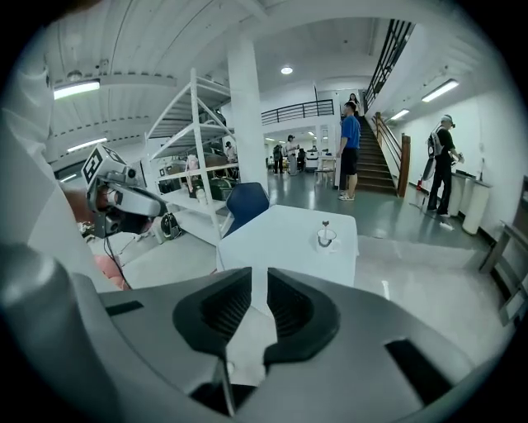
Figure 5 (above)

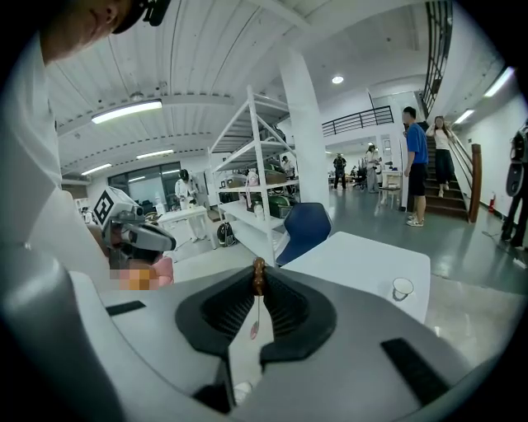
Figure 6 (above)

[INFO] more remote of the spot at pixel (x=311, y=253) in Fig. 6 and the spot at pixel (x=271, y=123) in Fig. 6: spot at pixel (x=271, y=123) in Fig. 6
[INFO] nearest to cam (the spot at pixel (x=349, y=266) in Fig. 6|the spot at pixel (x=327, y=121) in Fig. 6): spot at pixel (x=349, y=266) in Fig. 6
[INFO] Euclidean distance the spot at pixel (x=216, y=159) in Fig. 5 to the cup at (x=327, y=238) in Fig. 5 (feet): 4
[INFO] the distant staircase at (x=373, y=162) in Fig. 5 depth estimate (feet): 9
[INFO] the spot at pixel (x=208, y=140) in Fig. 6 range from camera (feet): 13
